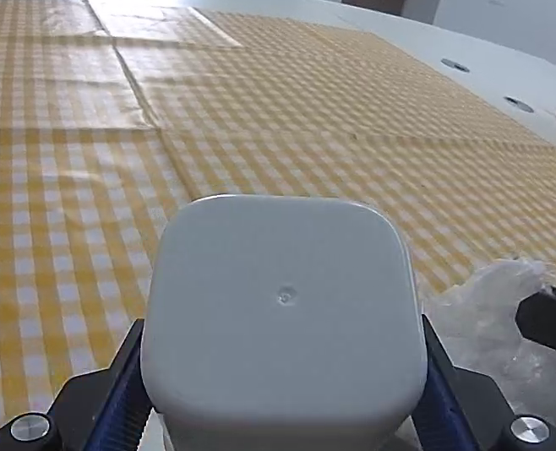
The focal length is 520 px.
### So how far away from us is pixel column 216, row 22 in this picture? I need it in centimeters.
80.9 centimeters.

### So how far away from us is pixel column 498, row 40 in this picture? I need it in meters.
2.638 meters.

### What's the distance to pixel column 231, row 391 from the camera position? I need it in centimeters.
8.2 centimeters.

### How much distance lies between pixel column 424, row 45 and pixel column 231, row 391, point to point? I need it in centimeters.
119.6 centimeters.

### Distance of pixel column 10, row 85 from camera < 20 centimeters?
No.

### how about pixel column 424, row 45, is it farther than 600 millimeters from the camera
Yes.

